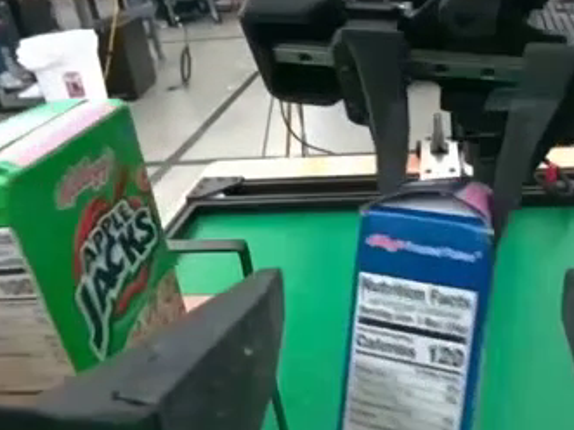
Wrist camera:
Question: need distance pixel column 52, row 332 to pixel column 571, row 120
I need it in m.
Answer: Somewhere around 0.202 m.

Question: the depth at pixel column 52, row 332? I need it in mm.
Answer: The camera is 190 mm from pixel column 52, row 332.

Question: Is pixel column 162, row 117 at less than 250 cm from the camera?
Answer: no

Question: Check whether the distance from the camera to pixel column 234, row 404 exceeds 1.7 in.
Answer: yes

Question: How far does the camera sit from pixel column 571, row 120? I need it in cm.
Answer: Depth: 21.2 cm.

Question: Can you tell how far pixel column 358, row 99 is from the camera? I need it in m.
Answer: Estimated at 0.239 m.

